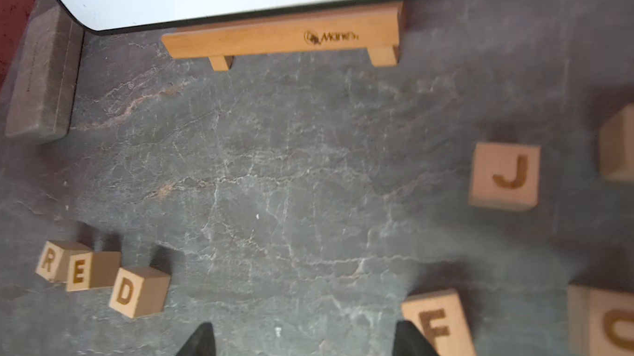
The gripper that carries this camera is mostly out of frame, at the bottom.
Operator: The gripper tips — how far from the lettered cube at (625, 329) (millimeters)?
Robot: 145
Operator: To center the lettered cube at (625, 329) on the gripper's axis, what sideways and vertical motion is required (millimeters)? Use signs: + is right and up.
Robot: (139, -32)
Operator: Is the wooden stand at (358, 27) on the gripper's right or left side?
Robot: right
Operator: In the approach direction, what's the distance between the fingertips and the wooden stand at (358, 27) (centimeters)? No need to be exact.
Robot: 14
